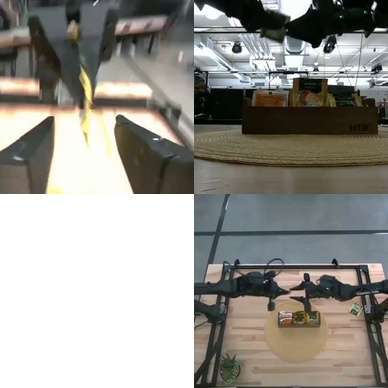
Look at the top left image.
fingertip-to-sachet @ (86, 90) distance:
22 millimetres.
